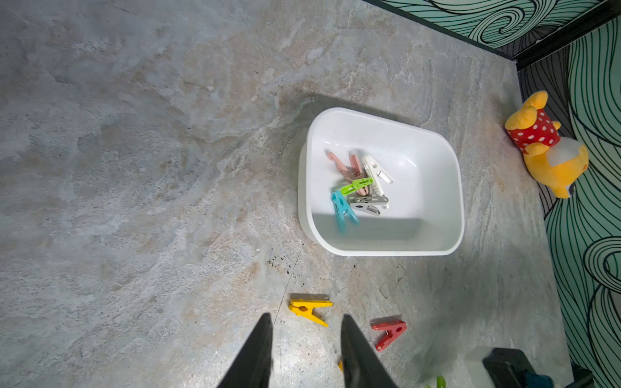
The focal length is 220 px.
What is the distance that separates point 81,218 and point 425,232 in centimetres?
44.6

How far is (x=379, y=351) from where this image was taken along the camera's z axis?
0.993ft

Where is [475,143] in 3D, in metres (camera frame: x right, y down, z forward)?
(0.360, -0.110, 0.461)

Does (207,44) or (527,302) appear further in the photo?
(527,302)

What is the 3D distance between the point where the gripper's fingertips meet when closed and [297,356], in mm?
218

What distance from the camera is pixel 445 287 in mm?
371

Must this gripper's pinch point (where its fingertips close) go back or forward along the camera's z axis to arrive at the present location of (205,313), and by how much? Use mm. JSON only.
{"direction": "forward", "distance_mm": 145}

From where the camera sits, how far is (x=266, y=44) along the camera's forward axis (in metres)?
0.32

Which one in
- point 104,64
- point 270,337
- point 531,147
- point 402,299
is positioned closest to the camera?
point 270,337

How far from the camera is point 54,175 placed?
212 mm

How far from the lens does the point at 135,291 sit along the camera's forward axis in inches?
8.70

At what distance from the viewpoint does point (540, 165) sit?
47.2 cm

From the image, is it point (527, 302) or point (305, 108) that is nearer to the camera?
point (305, 108)

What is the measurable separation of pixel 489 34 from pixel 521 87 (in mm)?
189

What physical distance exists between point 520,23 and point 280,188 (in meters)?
0.70

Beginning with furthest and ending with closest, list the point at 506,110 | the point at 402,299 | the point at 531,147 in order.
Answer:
the point at 506,110 → the point at 531,147 → the point at 402,299

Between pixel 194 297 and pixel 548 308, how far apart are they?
0.69 meters

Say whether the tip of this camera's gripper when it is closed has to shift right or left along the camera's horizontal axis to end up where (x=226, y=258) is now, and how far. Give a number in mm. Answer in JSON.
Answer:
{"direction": "left", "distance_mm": 94}

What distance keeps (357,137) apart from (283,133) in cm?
10.9

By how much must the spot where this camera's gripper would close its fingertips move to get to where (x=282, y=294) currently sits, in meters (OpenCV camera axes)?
(-0.030, 0.062, 0.177)

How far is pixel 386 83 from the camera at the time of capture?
39.3 centimetres

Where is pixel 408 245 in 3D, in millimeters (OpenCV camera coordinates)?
(163, 71, 349)

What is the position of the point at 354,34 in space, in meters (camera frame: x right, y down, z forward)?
(0.085, -0.270, 0.382)

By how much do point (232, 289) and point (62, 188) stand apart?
0.627 ft

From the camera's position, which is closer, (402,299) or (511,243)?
(402,299)

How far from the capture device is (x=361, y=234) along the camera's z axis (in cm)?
32.3

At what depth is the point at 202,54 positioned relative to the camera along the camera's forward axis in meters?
0.28
